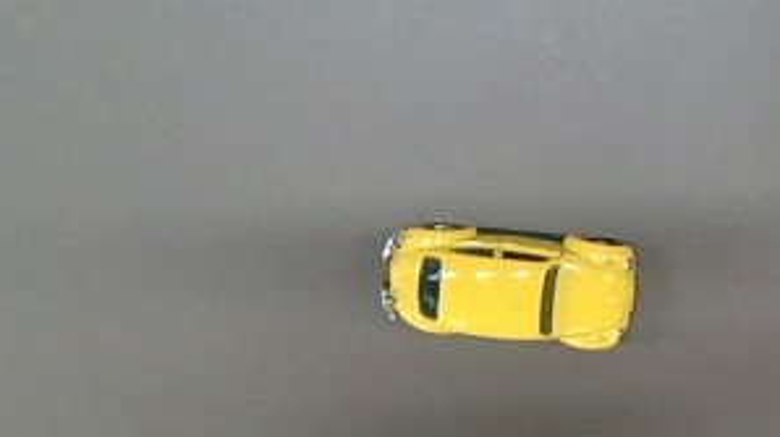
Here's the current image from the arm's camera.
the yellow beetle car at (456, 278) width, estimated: 4.5 cm
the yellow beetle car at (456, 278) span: 10.7 cm
